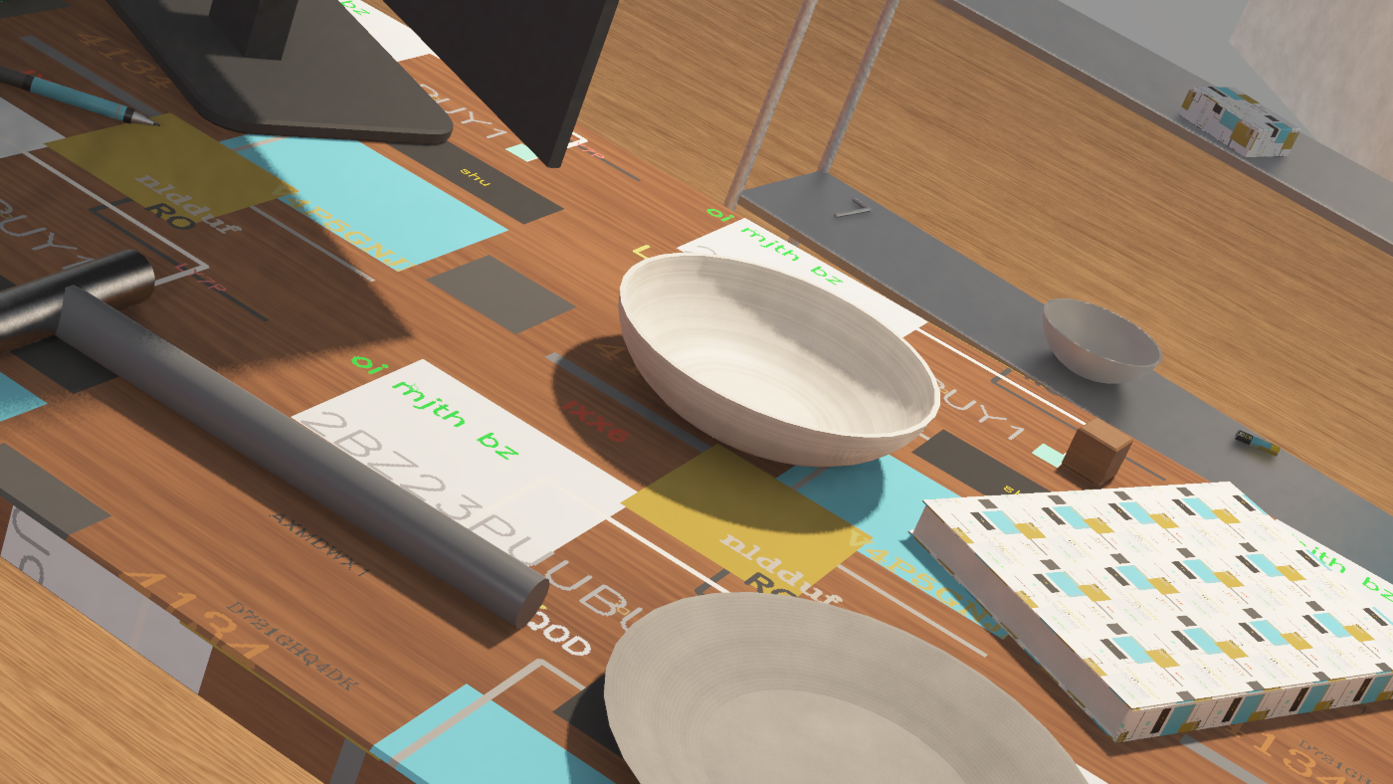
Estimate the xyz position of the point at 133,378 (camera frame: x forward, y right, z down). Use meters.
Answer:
(1.053, -0.254, -0.006)

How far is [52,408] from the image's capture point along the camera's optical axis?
40.43 inches

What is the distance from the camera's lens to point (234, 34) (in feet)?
4.642

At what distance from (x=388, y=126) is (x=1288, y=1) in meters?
4.888

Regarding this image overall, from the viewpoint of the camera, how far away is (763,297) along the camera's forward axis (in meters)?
1.311

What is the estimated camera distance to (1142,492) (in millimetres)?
1291

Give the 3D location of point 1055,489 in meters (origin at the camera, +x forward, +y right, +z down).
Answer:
(1.305, 0.201, 0.054)

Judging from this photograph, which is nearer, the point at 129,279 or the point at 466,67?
the point at 129,279

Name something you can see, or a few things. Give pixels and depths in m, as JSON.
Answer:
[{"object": "book", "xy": [1164, 604], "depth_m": 1.186}, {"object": "block", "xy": [1096, 452], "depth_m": 1.321}]

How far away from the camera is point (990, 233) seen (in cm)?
431.5

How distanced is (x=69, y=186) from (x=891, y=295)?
125.5 cm

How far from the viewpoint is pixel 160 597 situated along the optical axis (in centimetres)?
93.7

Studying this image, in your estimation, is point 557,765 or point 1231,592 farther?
point 1231,592

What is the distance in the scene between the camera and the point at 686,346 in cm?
127.8

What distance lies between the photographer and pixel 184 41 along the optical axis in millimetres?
1396

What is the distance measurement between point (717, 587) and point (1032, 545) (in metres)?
0.191

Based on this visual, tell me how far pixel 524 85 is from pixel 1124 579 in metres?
0.402
